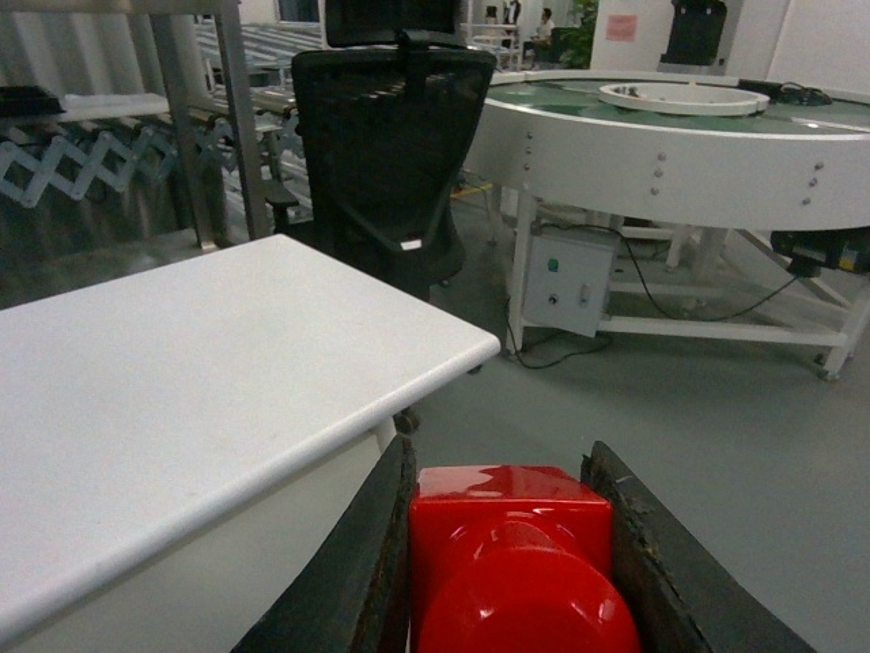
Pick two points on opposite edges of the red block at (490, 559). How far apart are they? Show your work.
Real size: about 3.0 cm
Edge pixels: (411, 559), (612, 559)
Size in pixels = 612 - 411 = 201 px
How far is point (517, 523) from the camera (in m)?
0.079
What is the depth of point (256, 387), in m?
0.562
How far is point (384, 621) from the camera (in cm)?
7.3
